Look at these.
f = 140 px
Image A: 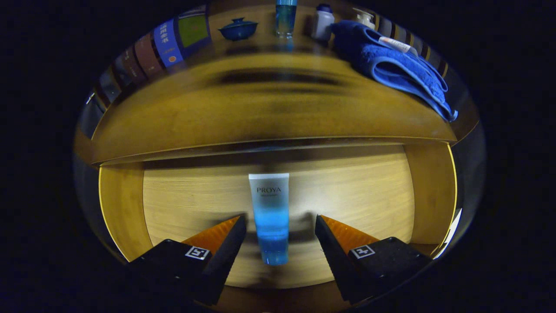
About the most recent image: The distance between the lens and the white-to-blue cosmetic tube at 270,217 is 11.9 centimeters.
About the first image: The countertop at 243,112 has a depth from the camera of 6.8 centimeters.
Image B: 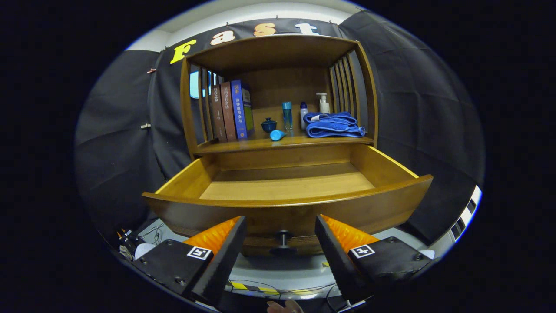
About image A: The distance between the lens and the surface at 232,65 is 9.1 centimeters.
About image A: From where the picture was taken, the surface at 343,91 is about 7.8 centimeters away.
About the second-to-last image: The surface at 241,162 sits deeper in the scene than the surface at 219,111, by 10.2 centimeters.
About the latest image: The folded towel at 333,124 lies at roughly 37.5 centimeters from the camera.
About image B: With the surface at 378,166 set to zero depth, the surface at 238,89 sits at 16.0 centimeters.
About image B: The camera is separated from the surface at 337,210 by 13.3 centimeters.
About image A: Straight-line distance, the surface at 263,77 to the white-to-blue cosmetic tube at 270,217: 12.9 centimeters.
